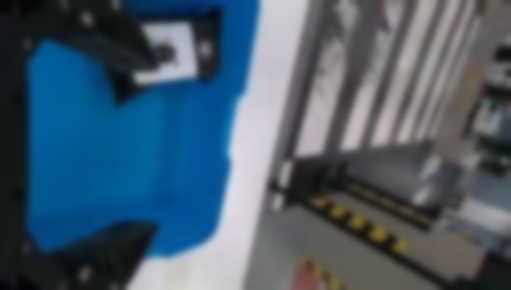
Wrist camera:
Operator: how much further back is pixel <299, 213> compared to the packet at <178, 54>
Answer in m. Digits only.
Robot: 2.09
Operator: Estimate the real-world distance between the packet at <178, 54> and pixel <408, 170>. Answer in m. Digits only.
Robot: 5.33
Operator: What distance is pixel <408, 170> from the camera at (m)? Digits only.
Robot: 4.78
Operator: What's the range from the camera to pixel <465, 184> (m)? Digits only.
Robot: 9.34
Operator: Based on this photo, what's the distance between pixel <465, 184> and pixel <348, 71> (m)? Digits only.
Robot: 9.97
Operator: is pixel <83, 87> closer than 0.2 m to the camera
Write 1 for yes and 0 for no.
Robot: 0
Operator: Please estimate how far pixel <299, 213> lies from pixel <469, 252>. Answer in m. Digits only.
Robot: 1.35
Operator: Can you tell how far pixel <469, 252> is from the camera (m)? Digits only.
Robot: 2.10
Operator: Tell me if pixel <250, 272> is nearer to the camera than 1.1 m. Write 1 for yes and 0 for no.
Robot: 0
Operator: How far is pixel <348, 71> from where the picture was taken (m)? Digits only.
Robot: 2.16
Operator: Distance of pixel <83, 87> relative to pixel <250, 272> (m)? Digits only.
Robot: 2.14
